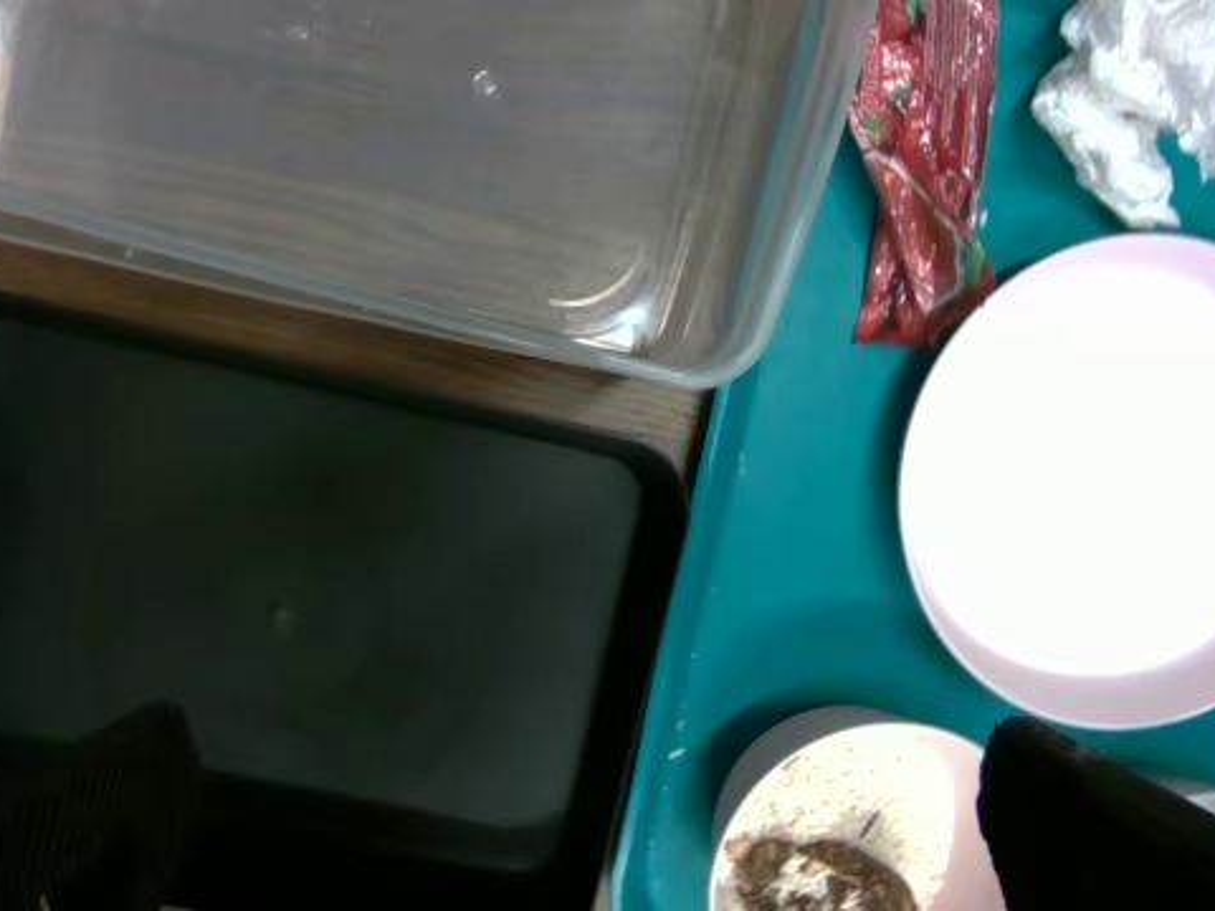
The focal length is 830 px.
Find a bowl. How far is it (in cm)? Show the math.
Position in the image: (1132, 469)
Opposite edges: (1134, 236), (1134, 727)
Span in the image = 727 − 236 = 491 px
Real span ≈ 18.6 cm
Depth = focal length × real span / span in the image = 830 × 18.6 / 491 = 31.4 cm
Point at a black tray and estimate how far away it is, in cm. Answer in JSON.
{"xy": [143, 517], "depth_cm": 30.2}
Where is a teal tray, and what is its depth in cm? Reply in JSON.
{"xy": [796, 633], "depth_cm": 32.2}
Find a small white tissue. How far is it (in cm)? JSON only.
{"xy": [1160, 64], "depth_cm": 28.1}
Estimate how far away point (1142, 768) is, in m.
0.338
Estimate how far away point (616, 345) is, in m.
0.309
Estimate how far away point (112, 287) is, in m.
0.294
